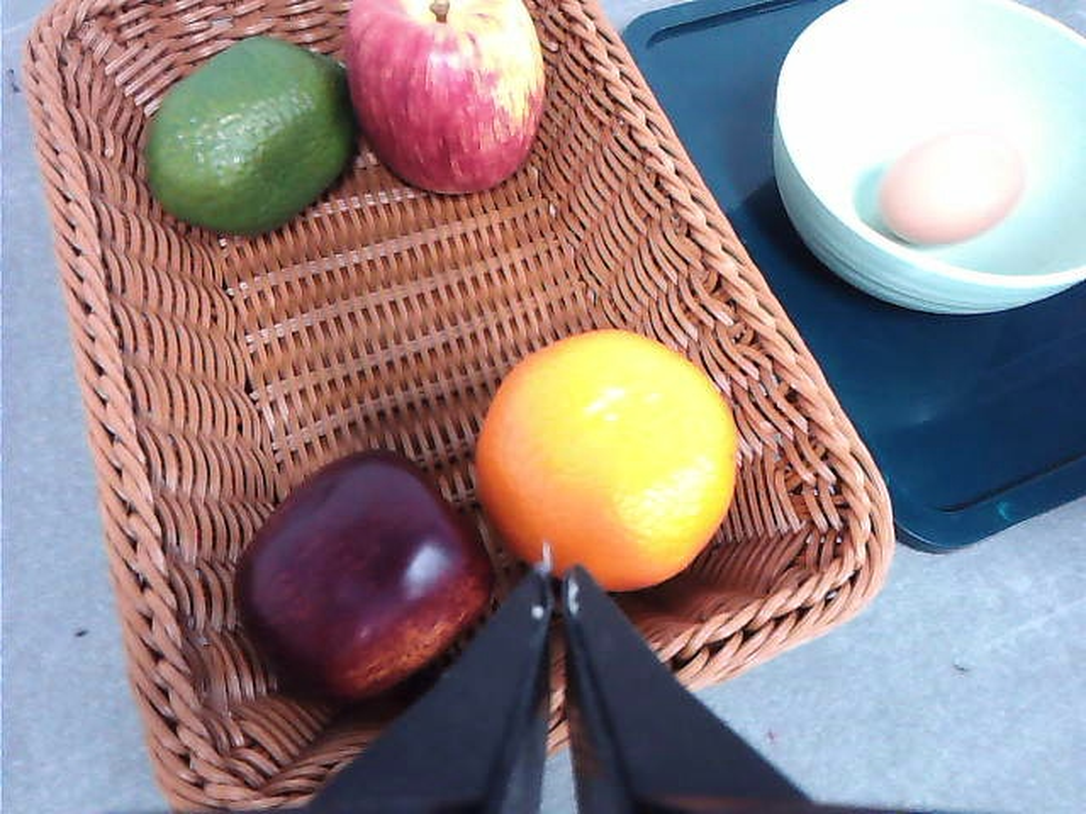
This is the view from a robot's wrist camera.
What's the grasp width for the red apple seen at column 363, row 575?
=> Approximately 0.057 m.
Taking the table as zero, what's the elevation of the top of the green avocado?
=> Approximately 0.068 m.
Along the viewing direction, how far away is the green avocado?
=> Approximately 0.258 m.
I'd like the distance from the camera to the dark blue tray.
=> Approximately 0.291 m.
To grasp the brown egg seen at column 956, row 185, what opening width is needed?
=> Approximately 0.060 m.
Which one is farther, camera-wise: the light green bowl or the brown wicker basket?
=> The light green bowl.
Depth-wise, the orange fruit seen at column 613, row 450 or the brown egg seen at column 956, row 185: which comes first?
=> The orange fruit.
